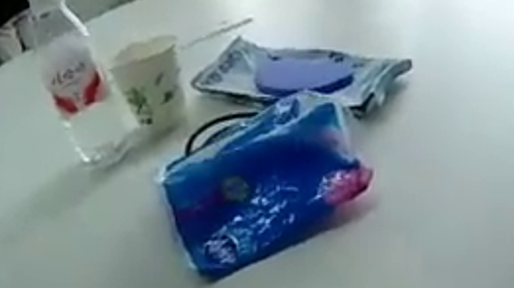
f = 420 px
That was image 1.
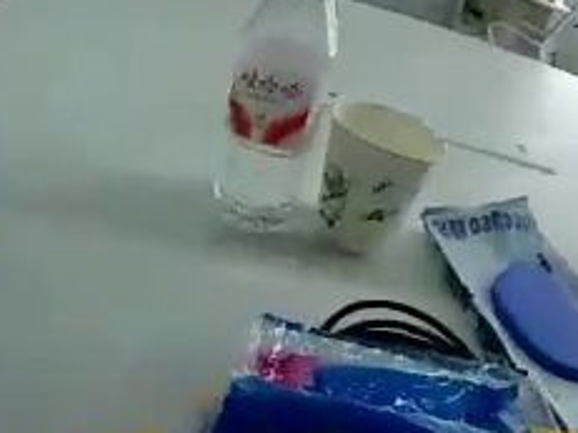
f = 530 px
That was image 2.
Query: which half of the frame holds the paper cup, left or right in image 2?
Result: right
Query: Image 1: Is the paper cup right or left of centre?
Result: left
